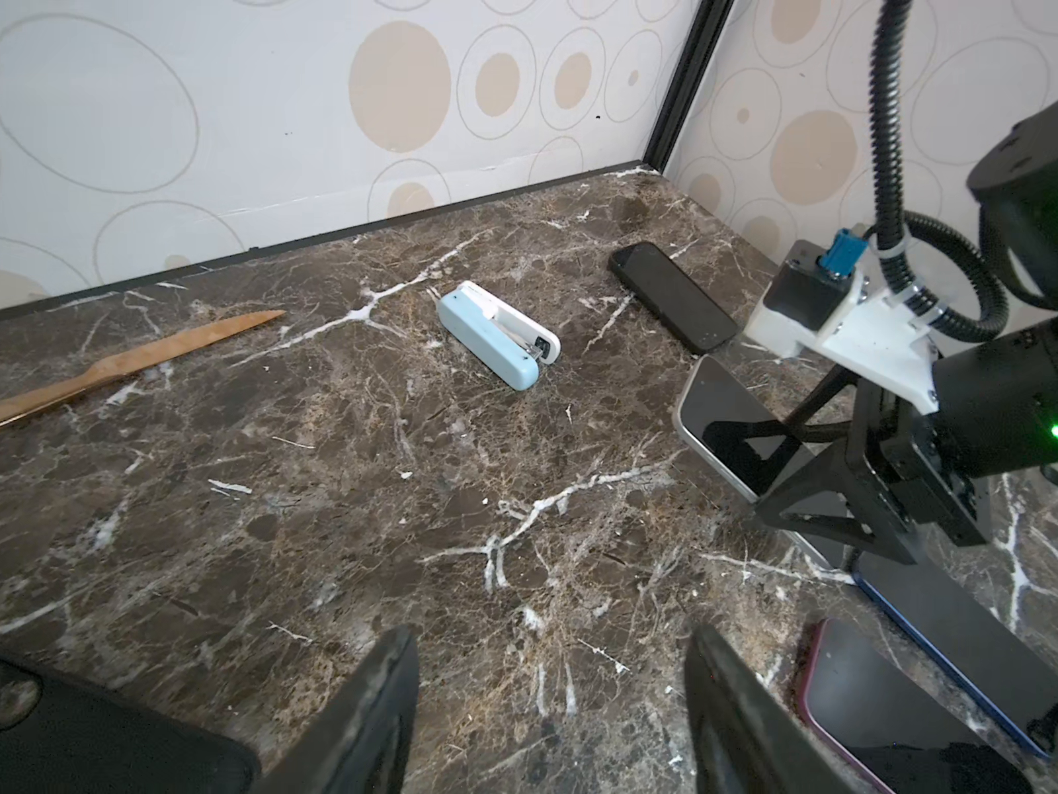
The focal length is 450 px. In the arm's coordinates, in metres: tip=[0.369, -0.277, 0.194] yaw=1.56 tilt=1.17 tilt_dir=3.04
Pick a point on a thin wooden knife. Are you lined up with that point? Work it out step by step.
Thin wooden knife: at (100, 371)
Where the gripper would land if lowered vertically: (470, 738)
Offset right in the picture ≈ -0.260 m
Offset up in the picture ≈ 0.181 m
Picture right, in the arm's axes = (cos(yaw), sin(yaw)) = (cos(1.56), sin(1.56)) = (0.011, 1.000)
Picture up, in the arm's axes = (-sin(yaw), cos(yaw)) = (-1.000, 0.011)
Move = offset right × picture right + offset up × picture up = -0.260 × (0.011, 1.000) + 0.181 × (-1.000, 0.011) = (-0.184, -0.258) m
New position = tip + move = (0.369, -0.277) + (-0.184, -0.258) = (0.185, -0.535) m
Length of the move = √((-0.184)² + (-0.258)²) = 0.317 m
Lined up (within 0.02 m)? 0.317 ≥ 0.02, so no
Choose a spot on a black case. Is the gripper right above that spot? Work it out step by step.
Black case: at (59, 722)
Where the gripper would land if lowered vertically: (470, 738)
Offset right in the picture ≈ -0.183 m
Offset up in the picture ≈ 0.004 m
Picture right, in the arm's axes = (cos(yaw), sin(yaw)) = (cos(1.56), sin(1.56)) = (0.011, 1.000)
Picture up, in the arm's axes = (-sin(yaw), cos(yaw)) = (-1.000, 0.011)
Move = offset right × picture right + offset up × picture up = -0.183 × (0.011, 1.000) + 0.004 × (-1.000, 0.011) = (-0.006, -0.183) m
New position = tip + move = (0.369, -0.277) + (-0.006, -0.183) = (0.363, -0.460) m
Length of the move = √((-0.006)² + (-0.183)²) = 0.183 m
Lined up (within 0.02 m)? 0.183 ≥ 0.02, so no
